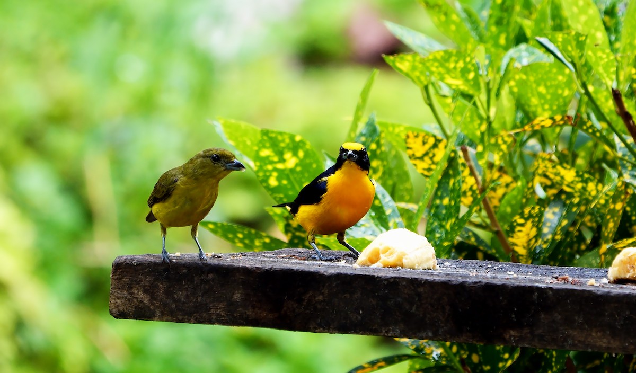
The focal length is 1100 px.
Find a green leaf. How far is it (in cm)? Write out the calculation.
Pixel: (445, 207)
Edge pixels: (438, 256), (454, 152)
Apparent span = √((454 − 438)² + (256 − 152)²) = 105 px
True span ≈ 9.8 cm
Depth = focal length × true span ÷ apparent span = 1100 × 9.8 ÷ 105 = 102.7 cm
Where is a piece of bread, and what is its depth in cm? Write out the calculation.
Pixel: (399, 251)
Edge pixels: (362, 251), (434, 251)
Apparent span = 434 − 362 = 72 px
True span ≈ 5.9 cm
Depth = focal length × true span ÷ apparent span = 1100 × 5.9 ÷ 72 = 90.1 cm
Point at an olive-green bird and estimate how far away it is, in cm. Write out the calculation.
Pixel: (190, 193)
Edge pixels: (161, 254), (223, 149)
Apparent span = √((223 − 161)² + (254 − 149)²) = 122 px
True span ≈ 11.8 cm
Depth = focal length × true span ÷ apparent span = 1100 × 11.8 ÷ 122 = 106.4 cm
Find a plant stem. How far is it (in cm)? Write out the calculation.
Pixel: (488, 206)
Edge pixels: (461, 147), (512, 261)
Apparent span = √((512 − 461)² + (261 − 147)²) = 125 px
True span ≈ 12.3 cm
Depth = focal length × true span ÷ apparent span = 1100 × 12.3 ÷ 125 = 108.2 cm
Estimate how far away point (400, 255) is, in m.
0.89
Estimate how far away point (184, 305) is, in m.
0.85
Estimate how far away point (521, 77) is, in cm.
105.9
